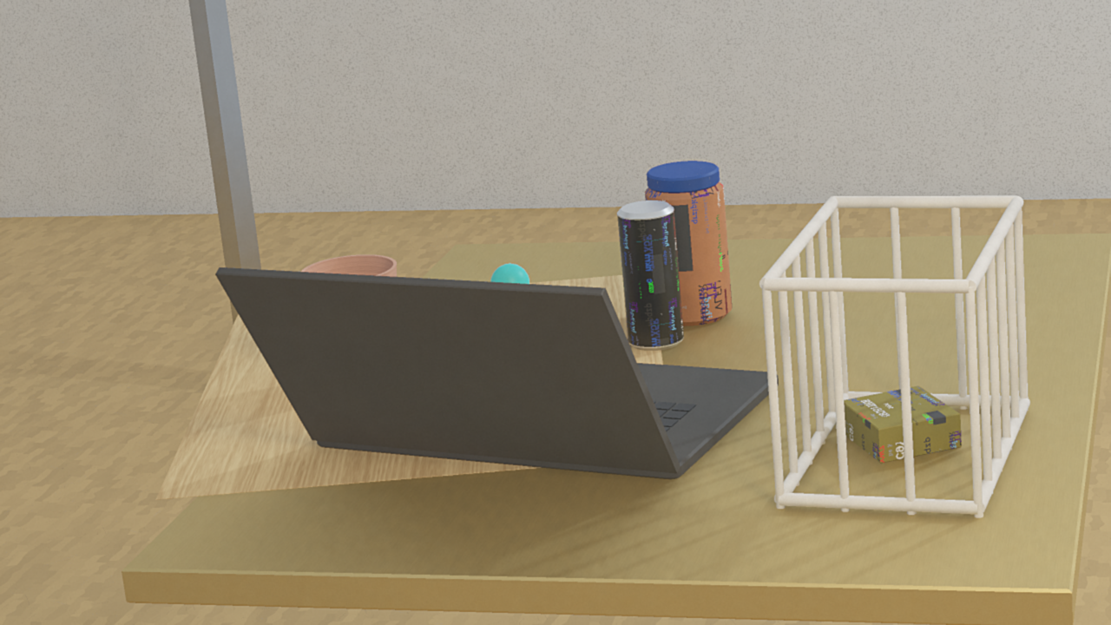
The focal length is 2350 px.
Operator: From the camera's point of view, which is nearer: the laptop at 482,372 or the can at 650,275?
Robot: the laptop
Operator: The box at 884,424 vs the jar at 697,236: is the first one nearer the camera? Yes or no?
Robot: yes
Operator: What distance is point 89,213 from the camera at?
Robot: approximately 5.83 m
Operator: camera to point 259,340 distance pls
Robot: approximately 1.95 m
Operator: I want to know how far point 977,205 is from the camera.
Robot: approximately 1.92 m
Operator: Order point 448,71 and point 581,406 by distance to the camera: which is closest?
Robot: point 581,406
